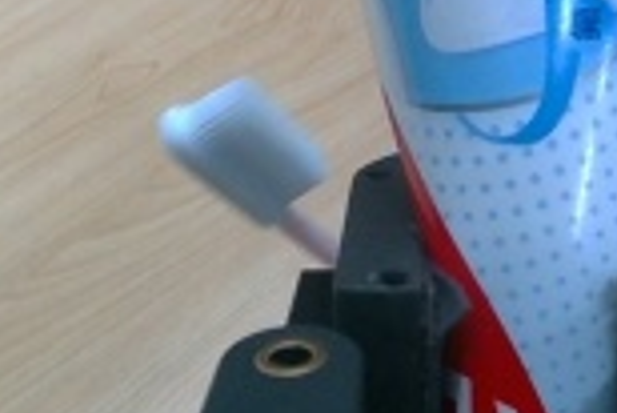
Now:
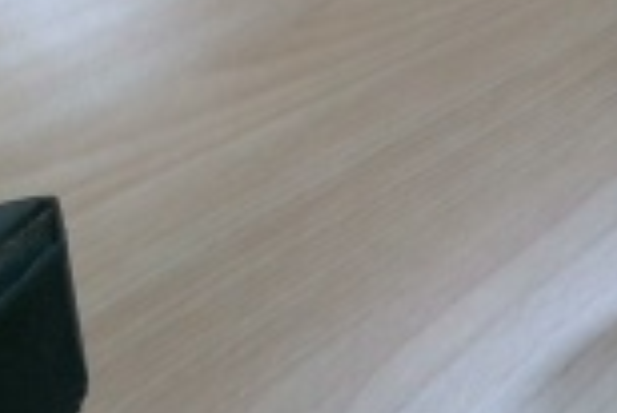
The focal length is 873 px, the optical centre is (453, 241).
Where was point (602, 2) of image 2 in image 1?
[230, 283]
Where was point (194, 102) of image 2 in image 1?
out of view
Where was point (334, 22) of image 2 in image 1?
out of view
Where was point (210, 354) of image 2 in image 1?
out of view
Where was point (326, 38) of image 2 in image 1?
out of view
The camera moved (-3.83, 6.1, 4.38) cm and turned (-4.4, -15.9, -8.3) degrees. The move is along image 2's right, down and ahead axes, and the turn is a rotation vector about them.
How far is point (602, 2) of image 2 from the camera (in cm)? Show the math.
Match in image 1: (230, 283)
Lens distortion: small
Without the rotation = (230, 283) rotated by (4.4, 15.9, 8.3) degrees = (477, 201)
Parallax in y = 201 - 2 = 199 px
Pixels from centre = 201 - 241 = -40 px
Depth = (focal length * move down - pixels from centre * move ahead) / parallax = (873 * 6.1 - (-40) * 4.38) / 199 = (5325.3 - (-175.2)) / 199 = 5500.5 / 199 = 27.6 cm
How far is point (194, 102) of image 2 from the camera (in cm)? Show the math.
Match in image 1: out of view, so can't triangulate
Depth by eye ≈ 24.7 cm
